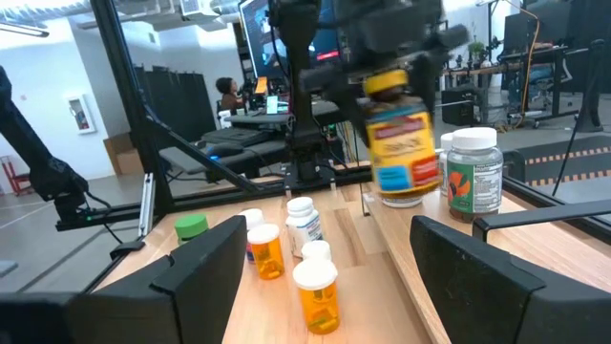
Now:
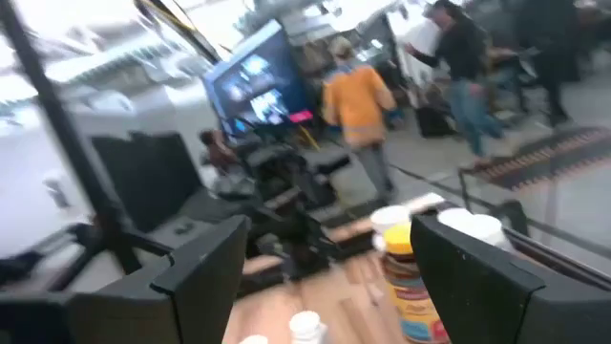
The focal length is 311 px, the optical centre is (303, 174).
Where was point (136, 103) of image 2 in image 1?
[163, 38]
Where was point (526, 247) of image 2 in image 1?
[517, 188]
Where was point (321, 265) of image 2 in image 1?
[322, 184]
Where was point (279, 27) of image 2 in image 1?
out of view
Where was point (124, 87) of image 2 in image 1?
[154, 17]
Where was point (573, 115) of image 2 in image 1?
[604, 124]
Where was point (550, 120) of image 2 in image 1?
[578, 126]
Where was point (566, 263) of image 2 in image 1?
[550, 198]
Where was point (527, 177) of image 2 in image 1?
[539, 175]
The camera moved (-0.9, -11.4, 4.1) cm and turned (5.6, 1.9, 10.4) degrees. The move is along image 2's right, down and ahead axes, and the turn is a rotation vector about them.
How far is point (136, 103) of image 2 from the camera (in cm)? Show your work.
Same point in image 1: (163, 38)
Lens distortion: small
With the camera's turn undone = (163, 38) rotated by (-5.6, -1.9, -10.4) degrees = (136, 98)
Disparity in y = 98 - 103 = -5 px, too small to triangulate
Depth ≈ 428.4 cm
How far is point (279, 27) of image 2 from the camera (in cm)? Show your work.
Same point in image 1: out of view, so can't triangulate
Depth ≈ 102.8 cm
